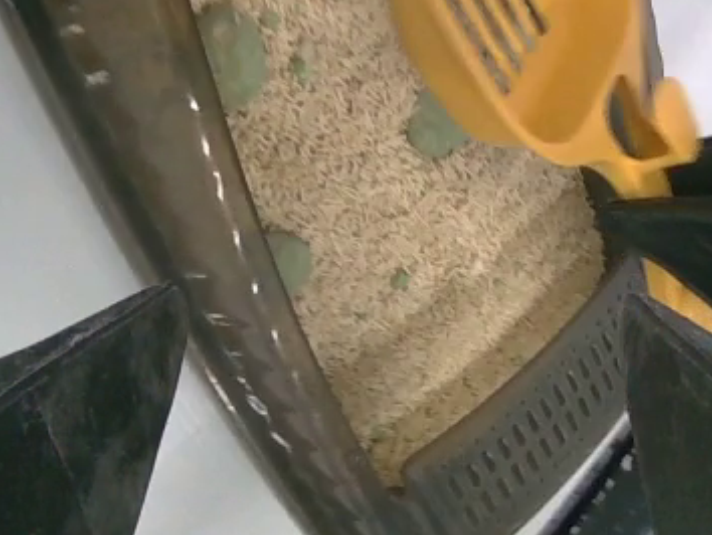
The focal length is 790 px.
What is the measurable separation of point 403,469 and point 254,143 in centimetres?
14.8

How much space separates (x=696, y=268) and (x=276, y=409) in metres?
0.15

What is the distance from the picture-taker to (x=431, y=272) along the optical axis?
39.3 centimetres

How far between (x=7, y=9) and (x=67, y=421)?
0.17 meters

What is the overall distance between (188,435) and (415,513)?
10.3 cm

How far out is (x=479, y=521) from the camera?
1.150 feet

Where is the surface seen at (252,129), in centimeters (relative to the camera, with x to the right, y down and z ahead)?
(-4.0, -5.5, 31.3)

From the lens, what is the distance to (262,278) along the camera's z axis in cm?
25.5

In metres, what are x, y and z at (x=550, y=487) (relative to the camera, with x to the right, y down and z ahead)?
(0.092, 0.104, 0.373)

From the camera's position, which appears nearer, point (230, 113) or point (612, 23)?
point (612, 23)

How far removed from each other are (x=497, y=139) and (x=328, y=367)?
184 mm

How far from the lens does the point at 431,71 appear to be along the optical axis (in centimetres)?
20.9

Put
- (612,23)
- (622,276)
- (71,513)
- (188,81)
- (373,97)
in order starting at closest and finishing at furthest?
1. (71,513)
2. (188,81)
3. (612,23)
4. (373,97)
5. (622,276)

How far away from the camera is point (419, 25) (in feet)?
0.66

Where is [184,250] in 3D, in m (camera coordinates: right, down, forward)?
(-0.055, -0.006, 0.261)

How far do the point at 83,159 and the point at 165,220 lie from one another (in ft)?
0.10

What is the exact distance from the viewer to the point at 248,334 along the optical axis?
26.8cm

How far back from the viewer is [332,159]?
34.3 centimetres

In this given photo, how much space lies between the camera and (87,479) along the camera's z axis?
0.376ft

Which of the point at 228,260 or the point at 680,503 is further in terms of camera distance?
the point at 228,260

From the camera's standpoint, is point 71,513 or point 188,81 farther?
point 188,81

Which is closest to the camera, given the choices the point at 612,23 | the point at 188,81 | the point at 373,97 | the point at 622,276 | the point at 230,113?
the point at 188,81

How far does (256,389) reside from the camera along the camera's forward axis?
280 millimetres
